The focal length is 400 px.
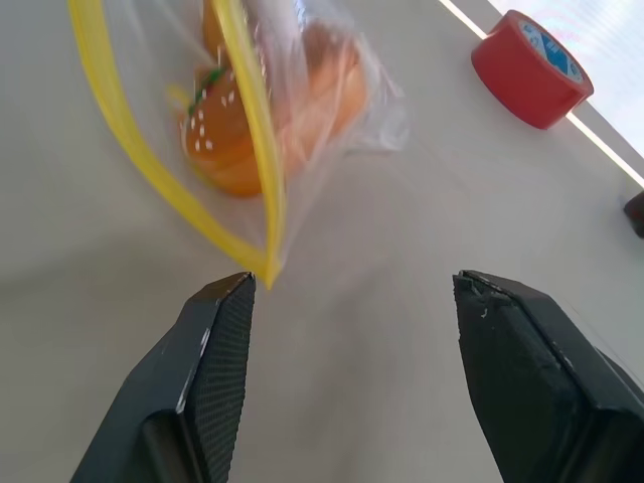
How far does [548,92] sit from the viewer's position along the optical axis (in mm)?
368

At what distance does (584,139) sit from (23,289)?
52.9cm

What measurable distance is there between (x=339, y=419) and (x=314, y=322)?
0.031 m

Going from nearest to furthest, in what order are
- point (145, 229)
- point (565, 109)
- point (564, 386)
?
point (564, 386)
point (145, 229)
point (565, 109)

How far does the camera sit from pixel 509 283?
0.267 ft

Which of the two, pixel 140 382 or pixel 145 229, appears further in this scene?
pixel 145 229

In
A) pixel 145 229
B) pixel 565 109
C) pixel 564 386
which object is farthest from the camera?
pixel 565 109

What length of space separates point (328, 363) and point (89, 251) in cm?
7.9

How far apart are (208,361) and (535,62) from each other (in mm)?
414

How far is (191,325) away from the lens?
0.227ft

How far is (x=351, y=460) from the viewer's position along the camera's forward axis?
107mm

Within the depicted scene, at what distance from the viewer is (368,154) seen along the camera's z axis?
0.213 metres

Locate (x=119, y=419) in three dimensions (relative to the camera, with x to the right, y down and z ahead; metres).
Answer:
(-0.029, 0.026, 0.057)

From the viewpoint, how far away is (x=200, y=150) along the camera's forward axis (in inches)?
5.43

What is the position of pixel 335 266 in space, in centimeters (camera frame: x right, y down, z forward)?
(0.6, 0.9, 15.4)

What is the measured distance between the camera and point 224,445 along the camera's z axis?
0.070 metres

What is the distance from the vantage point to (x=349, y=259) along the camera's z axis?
0.524 ft

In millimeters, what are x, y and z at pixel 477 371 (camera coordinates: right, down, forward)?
(34, 28, 84)

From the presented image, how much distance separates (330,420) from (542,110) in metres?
0.383

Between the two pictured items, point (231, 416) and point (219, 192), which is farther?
point (219, 192)

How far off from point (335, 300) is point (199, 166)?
6.9cm

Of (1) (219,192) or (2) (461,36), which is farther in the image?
(2) (461,36)

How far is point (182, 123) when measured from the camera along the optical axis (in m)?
0.150
